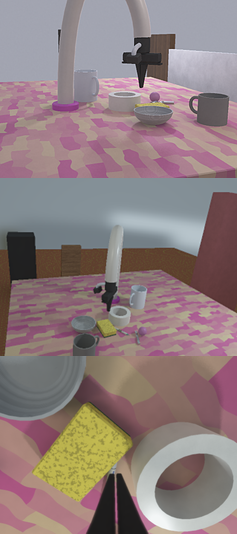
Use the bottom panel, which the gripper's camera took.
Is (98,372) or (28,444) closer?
(98,372)

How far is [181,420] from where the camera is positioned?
170 millimetres

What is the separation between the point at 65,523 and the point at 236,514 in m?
0.254

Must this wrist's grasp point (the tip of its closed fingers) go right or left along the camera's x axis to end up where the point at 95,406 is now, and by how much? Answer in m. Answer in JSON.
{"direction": "left", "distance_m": 0.022}

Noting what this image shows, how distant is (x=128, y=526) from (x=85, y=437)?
0.341 ft

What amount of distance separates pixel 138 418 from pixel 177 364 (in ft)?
0.211

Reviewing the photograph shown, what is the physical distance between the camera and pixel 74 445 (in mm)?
147

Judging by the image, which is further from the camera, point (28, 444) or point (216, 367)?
point (28, 444)

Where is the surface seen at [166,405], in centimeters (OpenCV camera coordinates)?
(5.2, -4.3, 16.3)

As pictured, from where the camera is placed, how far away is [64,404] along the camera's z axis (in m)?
0.125

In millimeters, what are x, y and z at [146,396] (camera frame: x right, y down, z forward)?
(30, -51, 159)

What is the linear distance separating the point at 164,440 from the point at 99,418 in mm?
63

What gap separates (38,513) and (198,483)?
8.65 inches

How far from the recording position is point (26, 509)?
8.14 inches

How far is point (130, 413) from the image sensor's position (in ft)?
0.542

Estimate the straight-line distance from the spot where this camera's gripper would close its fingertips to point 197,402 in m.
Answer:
0.130

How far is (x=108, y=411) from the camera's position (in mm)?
164

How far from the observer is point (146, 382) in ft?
0.507

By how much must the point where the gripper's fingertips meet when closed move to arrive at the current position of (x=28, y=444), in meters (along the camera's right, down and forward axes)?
(-0.102, -0.025, 0.075)

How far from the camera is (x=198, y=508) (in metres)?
0.167

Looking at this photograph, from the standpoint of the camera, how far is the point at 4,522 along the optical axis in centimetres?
21.4

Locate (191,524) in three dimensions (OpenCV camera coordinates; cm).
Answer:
(7.8, 8.5, 16.1)

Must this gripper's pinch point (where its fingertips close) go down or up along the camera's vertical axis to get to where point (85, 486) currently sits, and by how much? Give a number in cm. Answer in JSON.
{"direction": "down", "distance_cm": 2.1}

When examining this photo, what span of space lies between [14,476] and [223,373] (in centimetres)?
26.6
